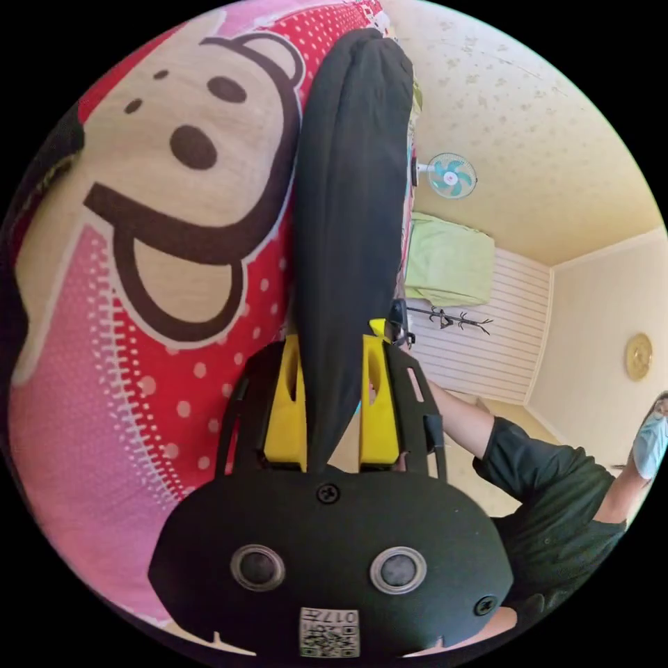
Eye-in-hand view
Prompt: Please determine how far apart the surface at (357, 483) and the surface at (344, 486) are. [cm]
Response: I'd say 0.4 centimetres.

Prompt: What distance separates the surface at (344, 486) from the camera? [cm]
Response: Roughly 4.7 centimetres.

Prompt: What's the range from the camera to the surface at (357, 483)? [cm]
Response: Roughly 4.8 centimetres.

